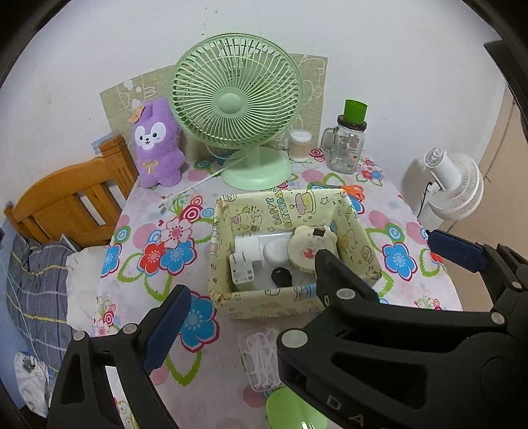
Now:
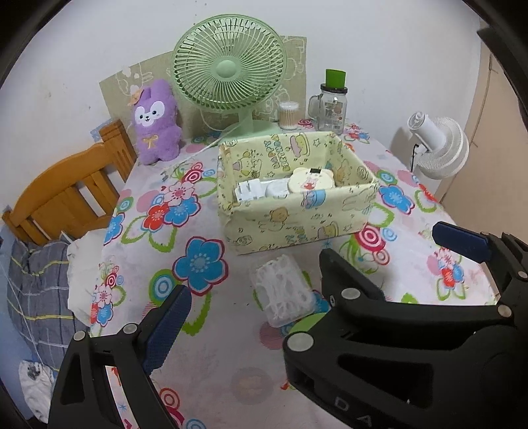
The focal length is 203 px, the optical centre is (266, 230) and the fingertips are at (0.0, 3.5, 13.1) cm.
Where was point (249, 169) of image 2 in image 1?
[248, 223]
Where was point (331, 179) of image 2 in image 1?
[334, 245]
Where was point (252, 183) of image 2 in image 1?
[249, 243]
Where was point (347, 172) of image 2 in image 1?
[351, 244]
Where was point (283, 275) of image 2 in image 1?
[269, 349]
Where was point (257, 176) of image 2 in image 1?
[256, 230]
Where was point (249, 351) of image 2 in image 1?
[233, 406]
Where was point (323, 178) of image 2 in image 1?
[326, 243]
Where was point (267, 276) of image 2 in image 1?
[254, 346]
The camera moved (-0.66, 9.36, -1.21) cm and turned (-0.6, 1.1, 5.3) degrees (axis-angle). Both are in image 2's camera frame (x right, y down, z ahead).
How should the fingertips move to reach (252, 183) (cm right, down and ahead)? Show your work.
Same point in image 1: (249, 243)
Lens distortion: small
With the camera's turn undone = (249, 243) rotated by (0.6, -1.1, -5.3) degrees = (246, 243)
Disparity in y = 243 − 183 = 60 px
Pixels from centre = 243 − 230 = 13 px
Depth = (focal length × move down − pixels from centre × move ahead) ÷ disparity = (203 × 9.36 − 13 × (-1.21)) ÷ 60 = (1900.08 − (-15.73)) ÷ 60 = 1915.81 ÷ 60 = 31.9 cm
Right of the camera ≈ -2.3 cm
Down from the camera ≈ -7.6 cm
Offset = (right, down, depth) − fingertips = (-2.3, -7.6, 31.9) − (0.0, 3.5, 13.1) = (-2.3, -11.1, 18.8) cm
Between the fingers? no
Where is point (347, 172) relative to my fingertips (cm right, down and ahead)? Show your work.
Same point in image 1: (351, 244)
Lens distortion: too large to triangulate
Depth ≈ 28.1 cm
Right of the camera ≈ 12.2 cm
Down from the camera ≈ -8.8 cm
Offset = (right, down, depth) − fingertips = (12.2, -8.8, 28.1) − (0.0, 3.5, 13.1) = (12.2, -12.3, 15.0) cm
Between the fingers? no
